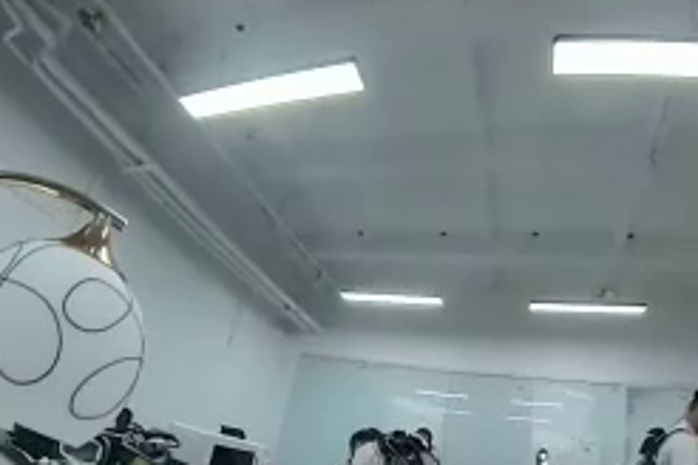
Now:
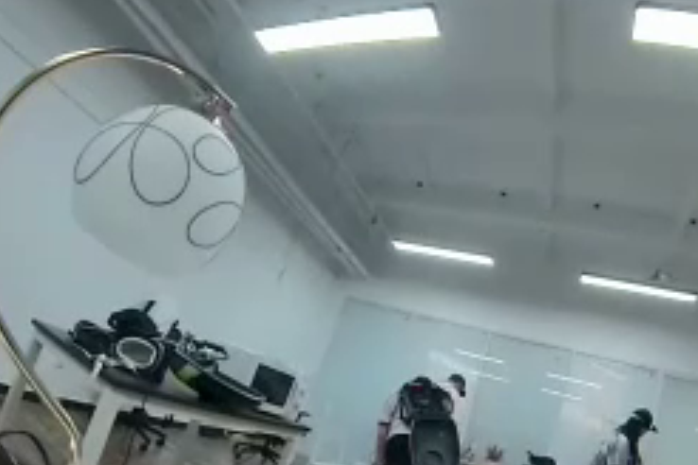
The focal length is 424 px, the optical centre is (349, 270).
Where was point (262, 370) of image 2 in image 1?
[218, 451]
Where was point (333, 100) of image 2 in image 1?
[266, 159]
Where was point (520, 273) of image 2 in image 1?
[470, 309]
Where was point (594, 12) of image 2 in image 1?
[513, 51]
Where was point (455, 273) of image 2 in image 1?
[406, 317]
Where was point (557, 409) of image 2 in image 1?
[527, 435]
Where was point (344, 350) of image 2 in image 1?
[303, 407]
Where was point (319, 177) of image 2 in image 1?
[259, 236]
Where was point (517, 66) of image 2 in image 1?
[443, 110]
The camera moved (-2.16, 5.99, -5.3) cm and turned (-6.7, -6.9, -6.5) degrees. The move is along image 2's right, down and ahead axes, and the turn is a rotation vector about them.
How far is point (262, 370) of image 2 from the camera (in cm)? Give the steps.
In image 1: (218, 451)
Lens distortion: too large to triangulate
Depth by eye: about 187.0 cm
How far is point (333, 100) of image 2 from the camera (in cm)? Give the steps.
In image 1: (266, 159)
Lens distortion: small
With the camera's turn undone = (266, 159) rotated by (6.7, 6.9, 6.5) degrees = (332, 100)
Disparity in x = 332 - 333 = -1 px, too small to triangulate
Depth by eye: about 415.8 cm
